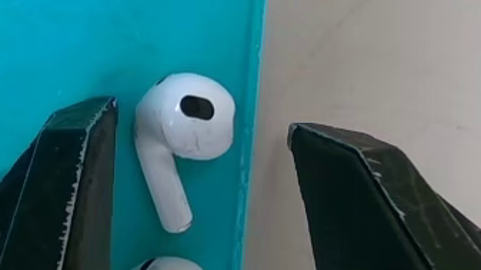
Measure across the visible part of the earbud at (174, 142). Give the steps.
True span ≈ 2.5 cm
Edges: (149, 191), (209, 77)
Apparent span = √((209 - 149)² + (191 - 77)²) = 129 px
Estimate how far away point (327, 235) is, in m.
0.09
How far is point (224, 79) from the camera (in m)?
0.11
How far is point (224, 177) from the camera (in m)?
0.11
